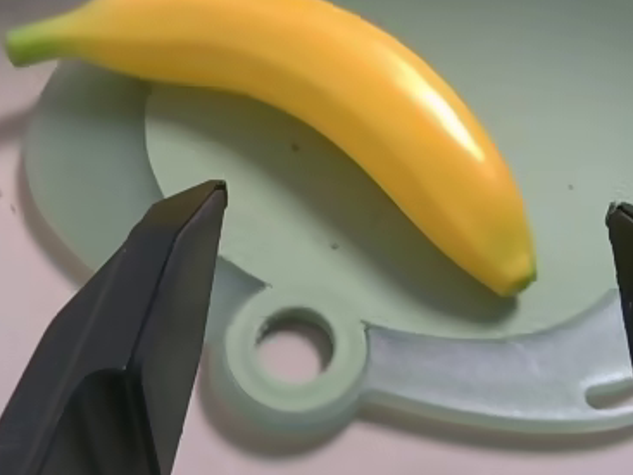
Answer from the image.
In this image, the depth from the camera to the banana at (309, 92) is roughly 18.6 centimetres.
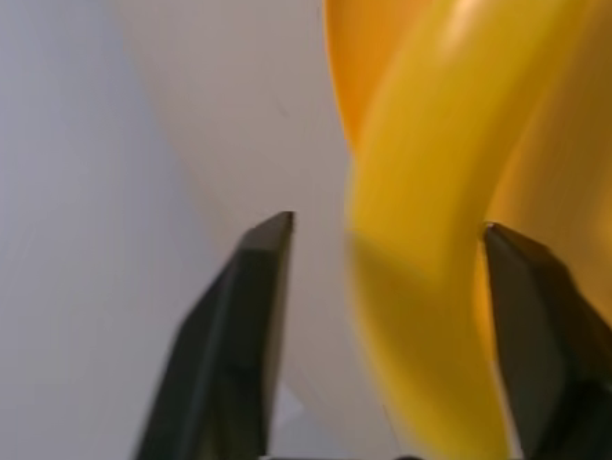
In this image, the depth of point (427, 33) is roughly 10.9 centimetres.
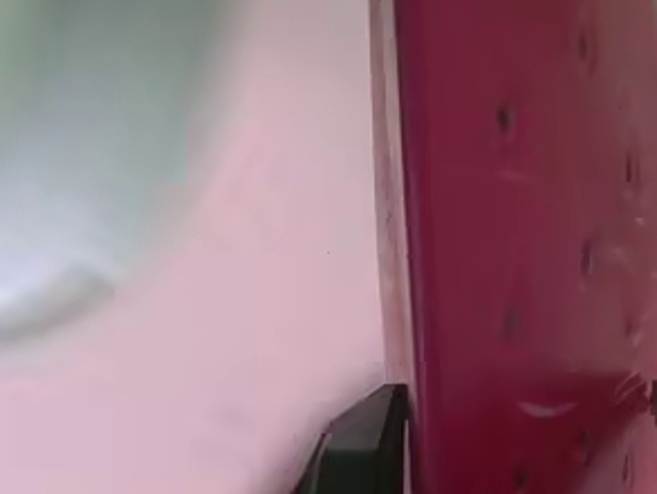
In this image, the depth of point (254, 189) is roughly 17.5 centimetres.
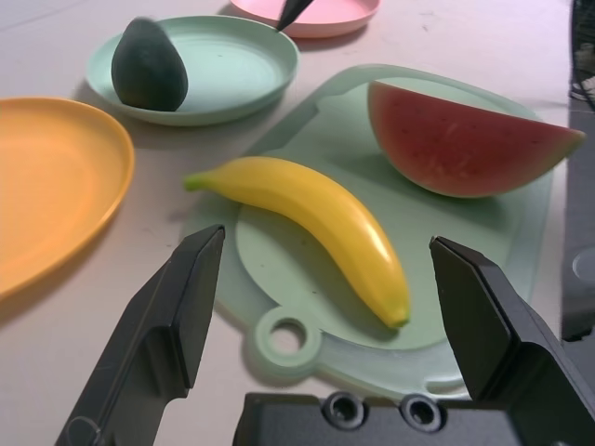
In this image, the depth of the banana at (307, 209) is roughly 21.7 centimetres.
